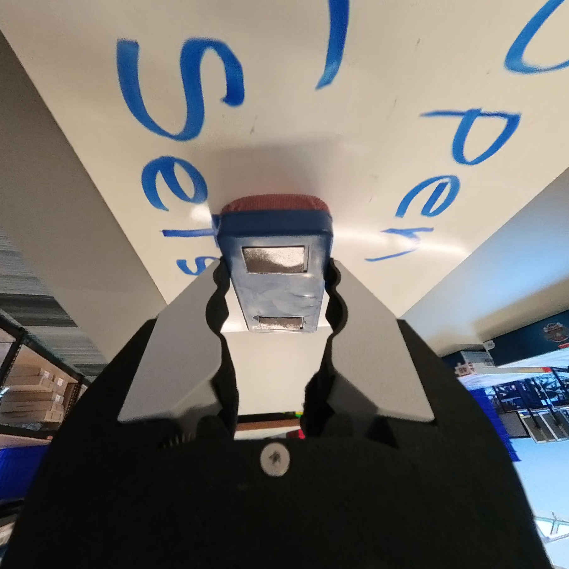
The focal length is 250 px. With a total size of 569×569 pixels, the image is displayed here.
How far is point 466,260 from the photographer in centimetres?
20.0

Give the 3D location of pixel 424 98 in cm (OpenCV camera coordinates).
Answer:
(5.4, -7.1, 9.8)

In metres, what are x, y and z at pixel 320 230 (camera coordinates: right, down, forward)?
(0.016, -0.024, 0.113)

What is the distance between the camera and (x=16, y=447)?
225.1 centimetres

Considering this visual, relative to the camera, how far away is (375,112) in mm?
100

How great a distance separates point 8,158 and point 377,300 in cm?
16.0

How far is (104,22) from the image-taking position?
71 mm

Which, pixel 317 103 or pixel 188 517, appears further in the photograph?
pixel 317 103

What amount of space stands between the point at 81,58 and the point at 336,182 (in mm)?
103

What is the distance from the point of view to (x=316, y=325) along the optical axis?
0.189 m

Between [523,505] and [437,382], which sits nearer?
[523,505]

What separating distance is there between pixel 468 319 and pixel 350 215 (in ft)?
0.875

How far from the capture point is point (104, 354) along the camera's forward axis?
29.7 cm

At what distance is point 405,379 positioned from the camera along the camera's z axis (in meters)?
0.071

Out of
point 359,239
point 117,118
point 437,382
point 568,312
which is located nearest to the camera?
point 437,382

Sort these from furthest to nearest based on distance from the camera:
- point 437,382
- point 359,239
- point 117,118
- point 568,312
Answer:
point 568,312 → point 359,239 → point 117,118 → point 437,382

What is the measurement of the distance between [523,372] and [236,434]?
1.272 m

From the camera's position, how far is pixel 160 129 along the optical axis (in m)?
0.096

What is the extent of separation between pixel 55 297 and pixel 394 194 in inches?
9.54

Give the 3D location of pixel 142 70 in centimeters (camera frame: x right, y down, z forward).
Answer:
(-4.6, -7.0, 8.1)

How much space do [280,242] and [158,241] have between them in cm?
7.8

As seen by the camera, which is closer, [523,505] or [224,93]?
[523,505]

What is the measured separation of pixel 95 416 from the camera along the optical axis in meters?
0.061
